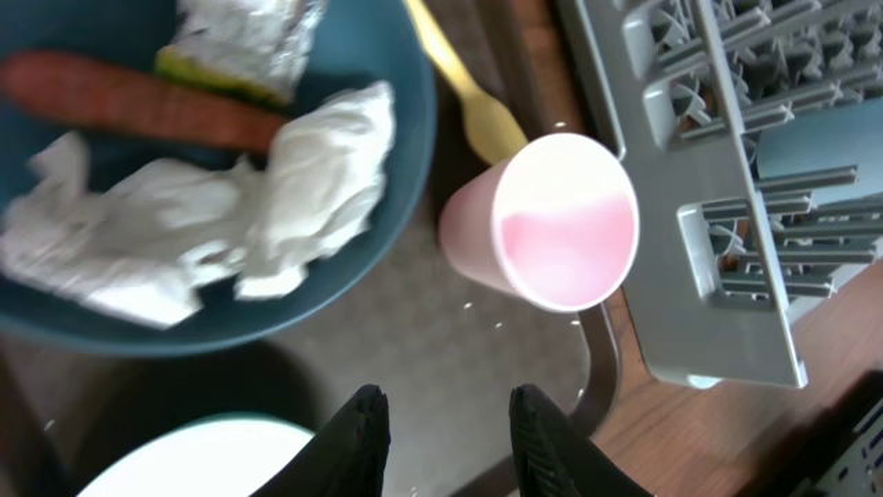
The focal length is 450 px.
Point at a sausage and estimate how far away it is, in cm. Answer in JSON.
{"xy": [87, 94], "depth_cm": 17.0}
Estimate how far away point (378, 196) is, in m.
0.210
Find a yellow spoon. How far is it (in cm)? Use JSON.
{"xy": [494, 135], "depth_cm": 26.4}
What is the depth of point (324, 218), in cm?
18.2
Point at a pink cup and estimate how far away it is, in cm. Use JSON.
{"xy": [538, 229], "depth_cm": 24.9}
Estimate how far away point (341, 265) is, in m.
0.192
